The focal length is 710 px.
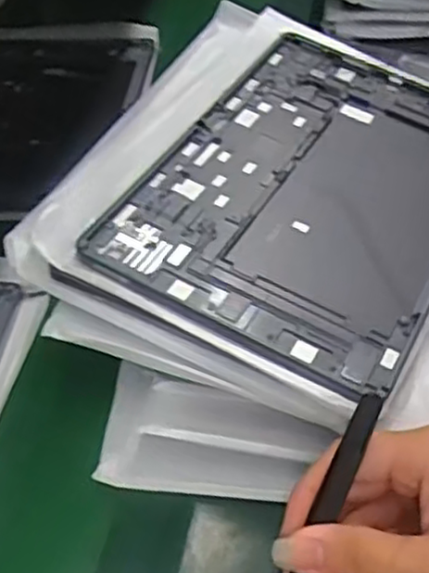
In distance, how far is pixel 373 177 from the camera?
0.428m

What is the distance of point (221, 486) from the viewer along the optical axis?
0.353 metres

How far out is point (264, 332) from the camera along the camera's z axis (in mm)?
338

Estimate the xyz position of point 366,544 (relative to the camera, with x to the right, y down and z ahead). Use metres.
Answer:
(0.061, 0.104, 0.278)

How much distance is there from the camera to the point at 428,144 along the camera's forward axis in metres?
0.450

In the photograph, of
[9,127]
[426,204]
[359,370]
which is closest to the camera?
[359,370]

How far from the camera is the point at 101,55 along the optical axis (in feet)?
2.190

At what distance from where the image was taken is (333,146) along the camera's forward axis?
1.457 ft

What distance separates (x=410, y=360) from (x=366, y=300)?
37 mm

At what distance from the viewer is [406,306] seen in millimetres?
363

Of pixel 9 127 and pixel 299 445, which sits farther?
pixel 9 127

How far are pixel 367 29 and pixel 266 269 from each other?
0.346 m

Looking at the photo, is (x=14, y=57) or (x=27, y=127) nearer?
(x=27, y=127)

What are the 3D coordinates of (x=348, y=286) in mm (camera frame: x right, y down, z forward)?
(70, 1, 370)

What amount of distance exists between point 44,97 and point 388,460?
1.560 ft

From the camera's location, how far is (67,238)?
357 mm

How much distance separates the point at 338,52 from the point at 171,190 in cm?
17.9

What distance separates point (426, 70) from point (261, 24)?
16.5 cm

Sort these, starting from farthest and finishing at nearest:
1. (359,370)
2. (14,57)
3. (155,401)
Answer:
(14,57)
(155,401)
(359,370)

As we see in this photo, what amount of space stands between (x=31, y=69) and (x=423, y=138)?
378 millimetres

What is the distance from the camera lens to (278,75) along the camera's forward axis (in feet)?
1.542

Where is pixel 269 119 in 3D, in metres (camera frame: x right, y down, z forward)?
(0.034, -0.103, 0.449)

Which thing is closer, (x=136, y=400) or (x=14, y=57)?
(x=136, y=400)
